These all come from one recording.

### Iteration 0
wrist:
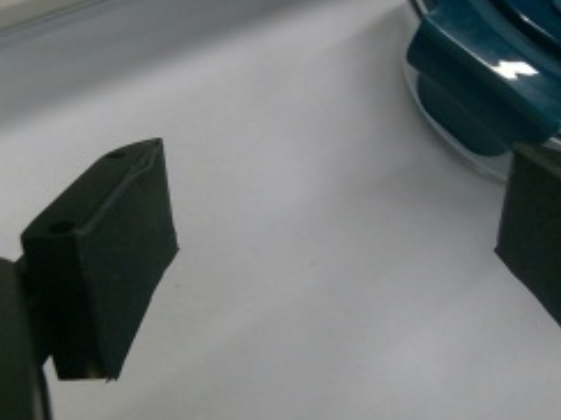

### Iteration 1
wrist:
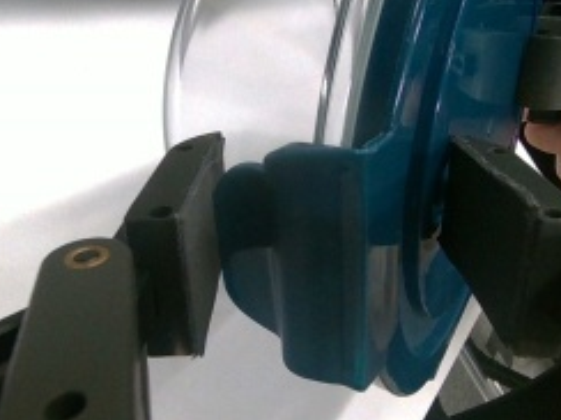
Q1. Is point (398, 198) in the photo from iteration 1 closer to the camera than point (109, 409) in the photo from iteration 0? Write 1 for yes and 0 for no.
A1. 1

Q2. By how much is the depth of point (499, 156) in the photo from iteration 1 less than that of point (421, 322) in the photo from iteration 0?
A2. 0.074 meters.

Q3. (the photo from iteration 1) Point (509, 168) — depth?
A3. Approx. 0.093 meters.

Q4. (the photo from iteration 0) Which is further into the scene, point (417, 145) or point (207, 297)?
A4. Point (417, 145).

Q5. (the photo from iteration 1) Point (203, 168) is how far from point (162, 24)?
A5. Approx. 0.181 meters.

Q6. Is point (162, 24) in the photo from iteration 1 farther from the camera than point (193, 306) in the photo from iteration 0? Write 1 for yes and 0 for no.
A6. 1

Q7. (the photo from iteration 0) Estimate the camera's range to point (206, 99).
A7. Approx. 0.205 meters.

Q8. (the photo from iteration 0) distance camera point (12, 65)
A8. Approx. 0.207 meters.

